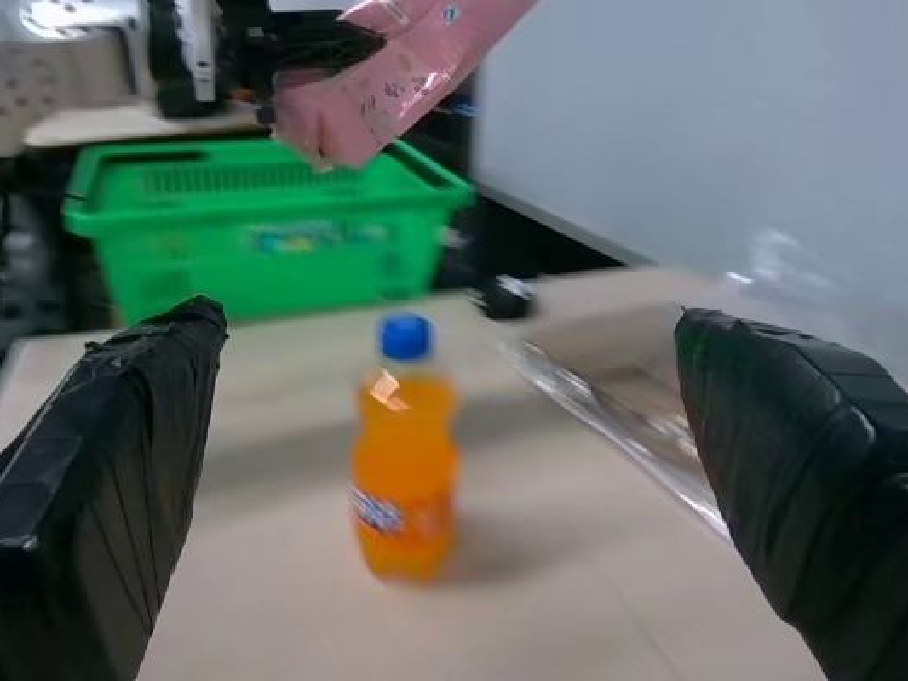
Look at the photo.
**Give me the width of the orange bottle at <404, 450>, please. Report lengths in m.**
Approximately 0.054 meters

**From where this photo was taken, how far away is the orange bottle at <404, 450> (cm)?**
Approximately 34.4 centimeters

